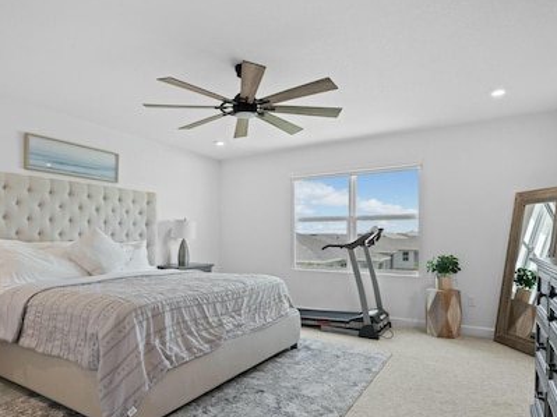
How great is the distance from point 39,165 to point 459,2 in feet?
12.9

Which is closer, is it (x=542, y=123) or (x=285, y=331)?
(x=285, y=331)

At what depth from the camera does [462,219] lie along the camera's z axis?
15.3 ft

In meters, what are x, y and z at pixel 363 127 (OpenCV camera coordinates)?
(1.05, -0.99, 4.80)

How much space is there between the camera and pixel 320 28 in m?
2.56

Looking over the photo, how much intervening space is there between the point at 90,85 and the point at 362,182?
12.0ft

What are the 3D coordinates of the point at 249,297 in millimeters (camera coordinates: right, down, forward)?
(-256, 767, 3094)

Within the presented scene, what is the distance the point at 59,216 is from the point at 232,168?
3.06m

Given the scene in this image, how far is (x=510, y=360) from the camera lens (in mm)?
3577

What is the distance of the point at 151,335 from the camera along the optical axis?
2.15 m

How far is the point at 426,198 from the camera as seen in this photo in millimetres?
4887

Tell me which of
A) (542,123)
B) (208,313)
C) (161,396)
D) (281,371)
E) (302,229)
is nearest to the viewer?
(161,396)

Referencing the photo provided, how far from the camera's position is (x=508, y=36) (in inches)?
108

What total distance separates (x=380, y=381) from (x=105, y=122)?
4034 mm

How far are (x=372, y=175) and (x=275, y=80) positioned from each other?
2549 millimetres

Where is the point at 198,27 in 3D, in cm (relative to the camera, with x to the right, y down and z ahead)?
(-53, -117, 249)

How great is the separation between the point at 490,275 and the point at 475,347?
3.10ft

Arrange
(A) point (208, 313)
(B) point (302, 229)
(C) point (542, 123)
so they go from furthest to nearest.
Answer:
(B) point (302, 229) → (C) point (542, 123) → (A) point (208, 313)

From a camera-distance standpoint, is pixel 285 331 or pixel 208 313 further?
pixel 285 331

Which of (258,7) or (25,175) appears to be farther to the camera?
(25,175)

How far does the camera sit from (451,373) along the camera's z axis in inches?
126

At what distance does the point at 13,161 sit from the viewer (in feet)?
11.9

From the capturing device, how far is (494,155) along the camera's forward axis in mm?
4555
